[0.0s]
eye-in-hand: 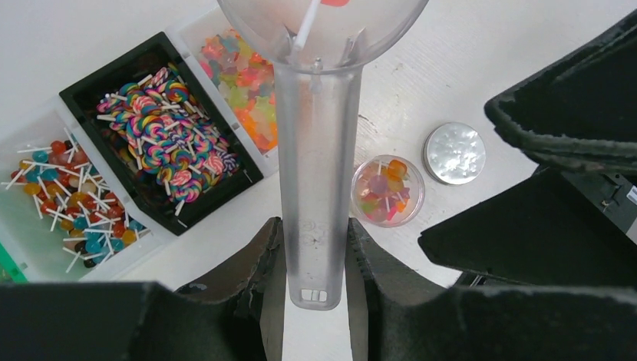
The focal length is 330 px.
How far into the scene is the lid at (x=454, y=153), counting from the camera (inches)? roughly 17.7 inches
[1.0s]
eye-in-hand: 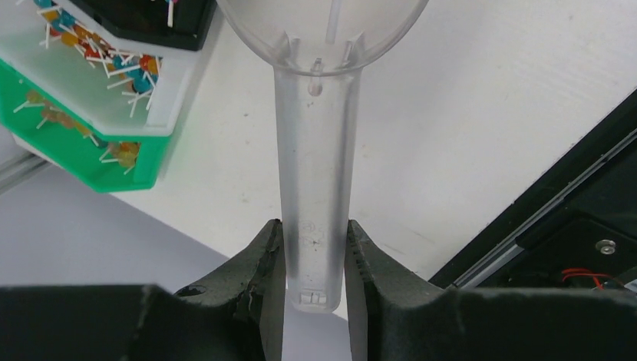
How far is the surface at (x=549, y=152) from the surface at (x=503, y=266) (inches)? roughly 5.8 inches
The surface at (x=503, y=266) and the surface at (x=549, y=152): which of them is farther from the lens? the surface at (x=503, y=266)
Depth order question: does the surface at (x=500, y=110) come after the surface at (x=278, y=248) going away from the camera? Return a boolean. true
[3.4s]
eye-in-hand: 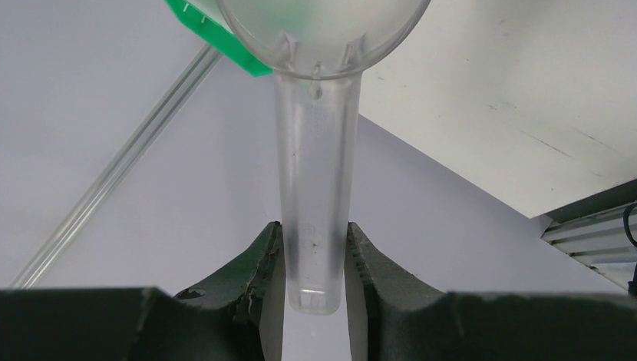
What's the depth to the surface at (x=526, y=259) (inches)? roughly 19.4 inches
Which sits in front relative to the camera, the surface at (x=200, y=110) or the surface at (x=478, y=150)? the surface at (x=478, y=150)
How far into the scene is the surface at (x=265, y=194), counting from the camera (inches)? roughly 24.7 inches
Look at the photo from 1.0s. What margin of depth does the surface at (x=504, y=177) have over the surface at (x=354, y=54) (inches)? roughly 7.8 inches
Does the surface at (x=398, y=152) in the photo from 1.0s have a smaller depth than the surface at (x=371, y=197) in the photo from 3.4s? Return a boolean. true
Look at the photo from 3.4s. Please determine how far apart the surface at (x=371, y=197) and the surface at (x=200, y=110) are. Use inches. roughly 16.1 inches
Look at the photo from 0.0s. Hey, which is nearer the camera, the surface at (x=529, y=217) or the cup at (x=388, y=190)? the surface at (x=529, y=217)
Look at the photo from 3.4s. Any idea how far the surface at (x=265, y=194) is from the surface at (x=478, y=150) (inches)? roughly 14.8 inches
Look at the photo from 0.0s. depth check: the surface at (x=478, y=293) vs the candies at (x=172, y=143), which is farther the candies at (x=172, y=143)
